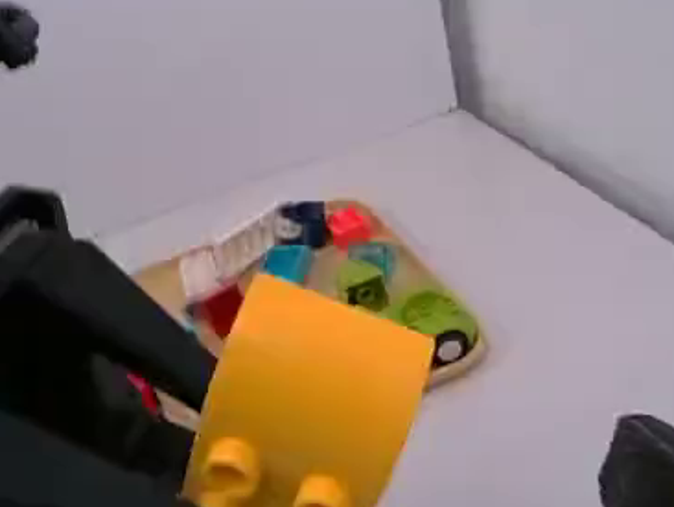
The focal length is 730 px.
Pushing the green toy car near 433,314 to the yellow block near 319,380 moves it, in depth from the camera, closer
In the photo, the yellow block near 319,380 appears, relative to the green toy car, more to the left.
